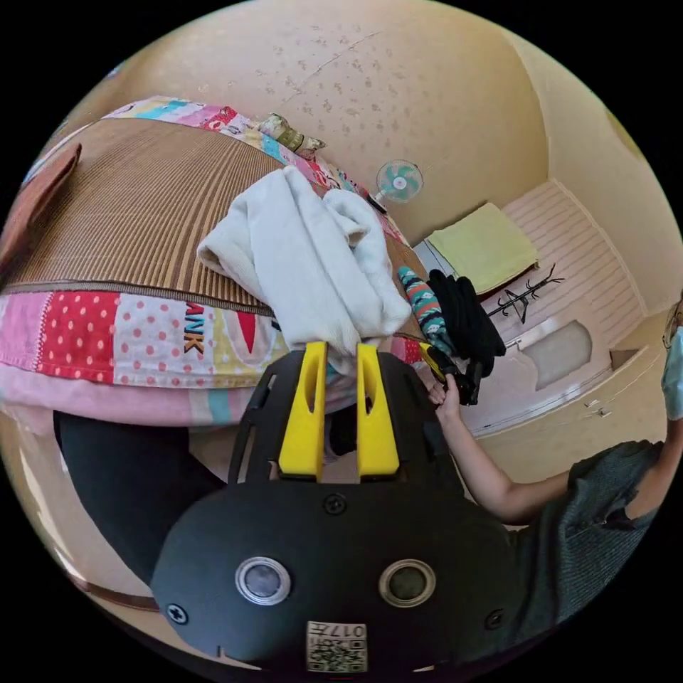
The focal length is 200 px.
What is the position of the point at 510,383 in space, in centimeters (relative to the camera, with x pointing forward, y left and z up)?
(200.2, -210.8, -44.4)

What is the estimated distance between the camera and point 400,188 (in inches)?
53.99

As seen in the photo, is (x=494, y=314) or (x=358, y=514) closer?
(x=358, y=514)

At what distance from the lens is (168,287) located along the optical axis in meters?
0.20

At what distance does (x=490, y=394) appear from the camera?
2.19 meters

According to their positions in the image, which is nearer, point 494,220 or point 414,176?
point 414,176

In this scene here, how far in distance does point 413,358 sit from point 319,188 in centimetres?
93.3

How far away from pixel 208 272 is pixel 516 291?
2.88m

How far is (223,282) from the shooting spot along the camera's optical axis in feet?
0.88

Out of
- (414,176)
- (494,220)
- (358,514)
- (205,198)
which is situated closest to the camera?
(358,514)

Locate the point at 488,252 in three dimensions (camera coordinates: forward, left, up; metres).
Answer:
(1.843, -1.702, 1.126)

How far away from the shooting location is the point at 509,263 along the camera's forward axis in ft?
5.65

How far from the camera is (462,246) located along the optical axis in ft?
6.56

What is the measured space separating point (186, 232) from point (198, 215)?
0.211 ft

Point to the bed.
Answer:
[84, 334]

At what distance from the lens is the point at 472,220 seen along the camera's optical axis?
1.95 metres

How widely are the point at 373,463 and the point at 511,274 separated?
266.8 centimetres

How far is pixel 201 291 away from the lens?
0.24 meters
